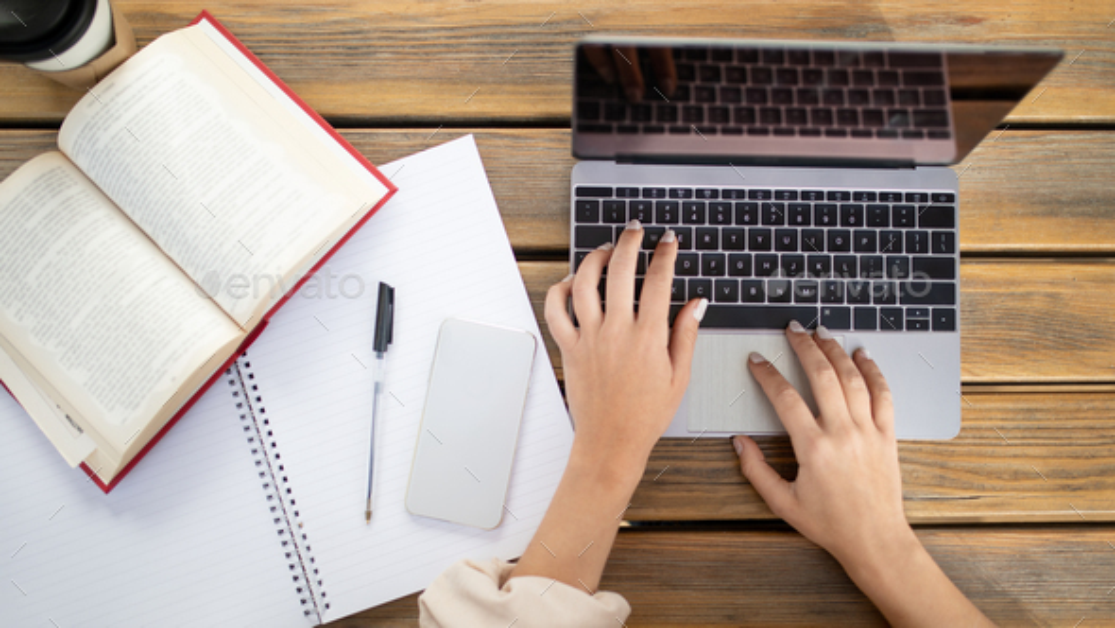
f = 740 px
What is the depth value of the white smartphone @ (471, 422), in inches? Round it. 21 inches
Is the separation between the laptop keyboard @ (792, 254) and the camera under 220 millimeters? no
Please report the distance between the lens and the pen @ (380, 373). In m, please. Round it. 0.53 meters
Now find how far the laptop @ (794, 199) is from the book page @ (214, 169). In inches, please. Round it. 16 inches
